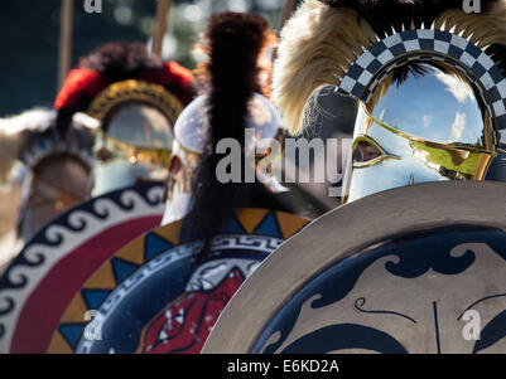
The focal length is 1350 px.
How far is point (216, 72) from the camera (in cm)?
312.5
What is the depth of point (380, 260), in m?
2.113
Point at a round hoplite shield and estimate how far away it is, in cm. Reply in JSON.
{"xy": [168, 287], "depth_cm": 286.5}
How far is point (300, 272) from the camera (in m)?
2.099
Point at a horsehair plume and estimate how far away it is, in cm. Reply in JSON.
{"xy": [226, 113], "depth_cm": 302.5}
